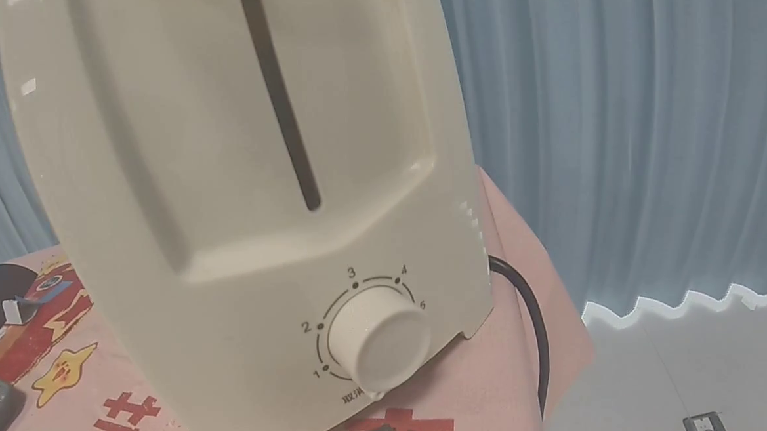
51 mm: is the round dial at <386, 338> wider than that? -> no
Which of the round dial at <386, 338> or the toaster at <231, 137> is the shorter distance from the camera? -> The round dial at <386, 338> and the toaster at <231, 137> differ in depth, and the closer of them is the toaster.
